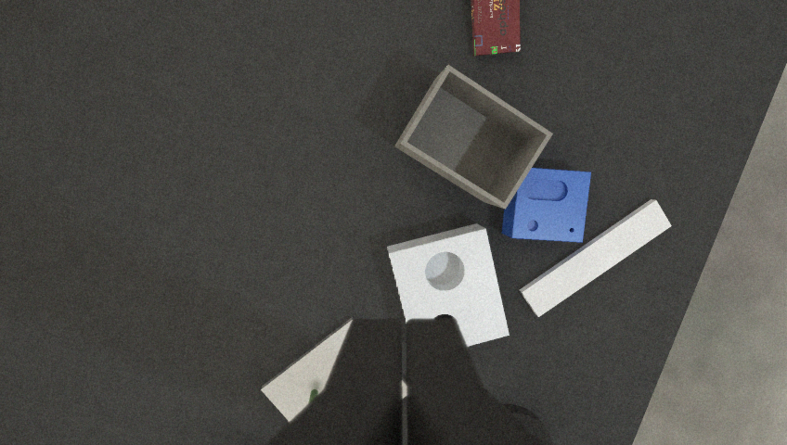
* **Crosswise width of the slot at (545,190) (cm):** 2
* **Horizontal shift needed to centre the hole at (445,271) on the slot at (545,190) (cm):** 12
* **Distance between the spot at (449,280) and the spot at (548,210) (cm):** 11
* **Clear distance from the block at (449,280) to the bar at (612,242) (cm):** 3
